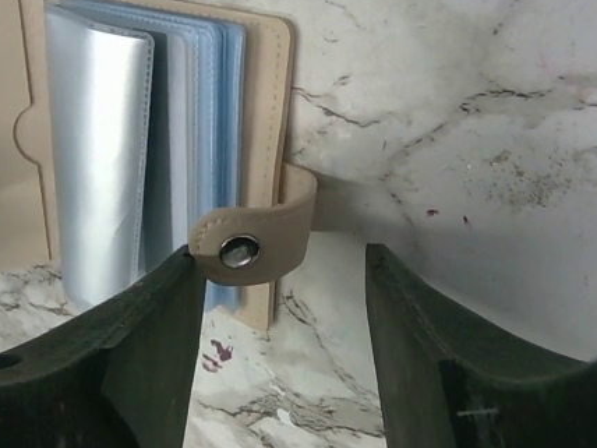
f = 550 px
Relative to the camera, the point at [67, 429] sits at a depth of 6.7 centimetres.
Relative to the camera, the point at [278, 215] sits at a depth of 13.4 centimetres.
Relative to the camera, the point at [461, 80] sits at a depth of 12.5 centimetres.
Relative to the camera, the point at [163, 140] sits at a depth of 16.1 centimetres.
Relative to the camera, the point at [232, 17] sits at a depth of 15.0 centimetres.
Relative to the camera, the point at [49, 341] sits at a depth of 8.6 centimetres.
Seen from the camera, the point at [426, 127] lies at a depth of 13.5 centimetres.
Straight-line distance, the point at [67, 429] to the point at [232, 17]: 11.7 centimetres.
